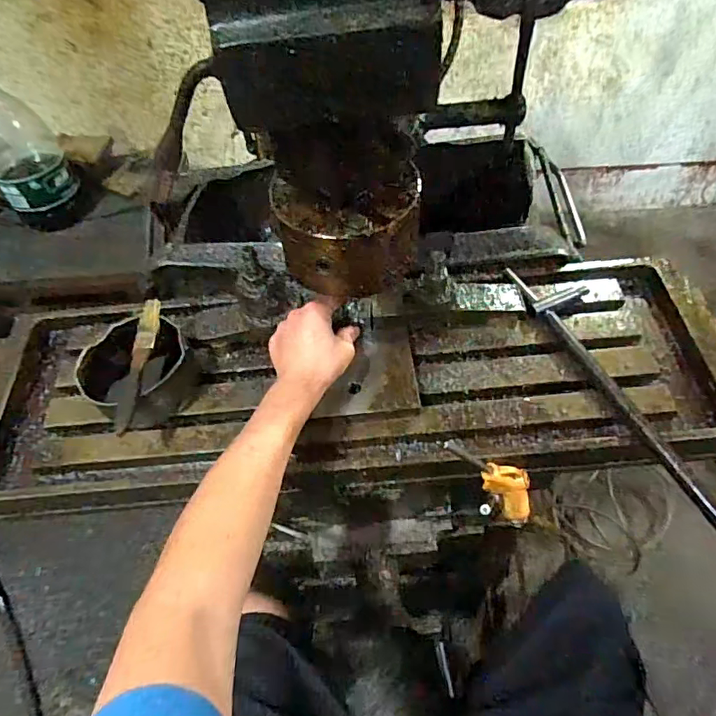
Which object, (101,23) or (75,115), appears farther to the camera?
(75,115)

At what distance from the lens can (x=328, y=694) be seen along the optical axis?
2.022ft

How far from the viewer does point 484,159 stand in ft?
2.456

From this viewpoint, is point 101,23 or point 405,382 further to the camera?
point 101,23

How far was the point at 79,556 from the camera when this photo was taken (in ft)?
4.561

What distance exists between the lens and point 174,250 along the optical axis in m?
0.659

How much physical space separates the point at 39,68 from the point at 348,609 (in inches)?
64.35

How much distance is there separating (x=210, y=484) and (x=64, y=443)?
25.1 cm

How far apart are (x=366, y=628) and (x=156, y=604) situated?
405mm

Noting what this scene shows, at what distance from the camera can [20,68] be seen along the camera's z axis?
144.7 centimetres

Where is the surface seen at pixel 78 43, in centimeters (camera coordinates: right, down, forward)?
(-77.4, -87.1, 145.5)

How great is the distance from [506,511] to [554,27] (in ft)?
4.543

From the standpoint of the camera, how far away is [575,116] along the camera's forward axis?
158.5cm

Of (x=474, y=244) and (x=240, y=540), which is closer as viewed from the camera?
(x=240, y=540)

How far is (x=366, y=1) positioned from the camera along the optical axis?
0.264 m

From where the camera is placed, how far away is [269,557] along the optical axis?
670mm

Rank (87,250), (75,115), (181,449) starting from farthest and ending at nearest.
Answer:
(75,115)
(87,250)
(181,449)

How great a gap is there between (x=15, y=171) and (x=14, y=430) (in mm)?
972

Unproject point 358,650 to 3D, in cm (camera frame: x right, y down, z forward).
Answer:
(0.0, 35.5, 63.7)

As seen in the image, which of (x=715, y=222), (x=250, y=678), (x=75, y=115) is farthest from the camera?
(x=715, y=222)

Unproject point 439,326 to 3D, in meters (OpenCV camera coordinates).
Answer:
(0.092, -0.036, 0.594)

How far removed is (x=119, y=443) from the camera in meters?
0.531

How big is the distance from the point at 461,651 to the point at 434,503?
0.577ft
